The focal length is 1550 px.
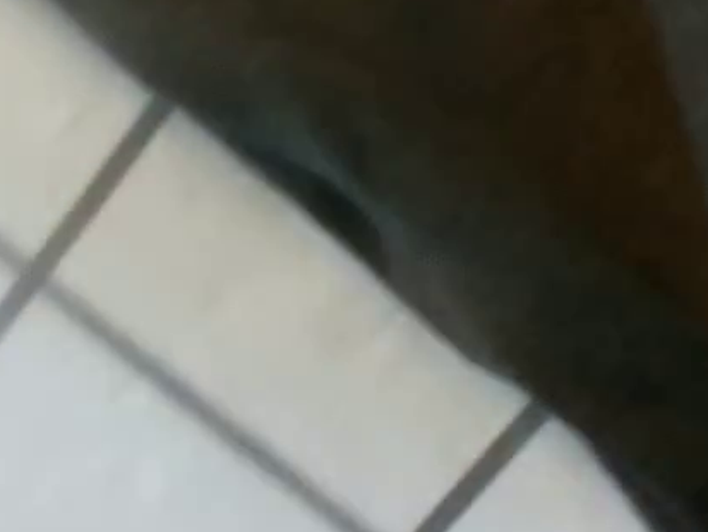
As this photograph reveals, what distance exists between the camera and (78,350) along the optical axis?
16.0 cm

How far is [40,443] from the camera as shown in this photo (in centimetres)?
16.3

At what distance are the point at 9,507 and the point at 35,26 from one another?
0.051m

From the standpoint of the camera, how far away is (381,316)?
6.03 inches

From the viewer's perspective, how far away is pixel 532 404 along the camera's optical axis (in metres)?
0.153

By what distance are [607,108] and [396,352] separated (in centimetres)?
3.2

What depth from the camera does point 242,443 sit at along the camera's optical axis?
159 millimetres

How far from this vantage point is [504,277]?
14.6 cm

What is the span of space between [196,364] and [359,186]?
0.087 feet

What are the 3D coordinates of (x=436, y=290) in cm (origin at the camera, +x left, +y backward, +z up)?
(-0.8, -14.9, -0.2)

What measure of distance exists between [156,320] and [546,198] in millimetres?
41

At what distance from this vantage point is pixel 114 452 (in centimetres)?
16.2

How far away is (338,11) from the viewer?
0.147 meters

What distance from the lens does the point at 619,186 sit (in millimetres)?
146

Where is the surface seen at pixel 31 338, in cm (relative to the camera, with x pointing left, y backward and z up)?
(3.3, -16.1, -0.8)

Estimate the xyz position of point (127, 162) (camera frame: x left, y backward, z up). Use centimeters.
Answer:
(2.2, -15.4, 1.0)
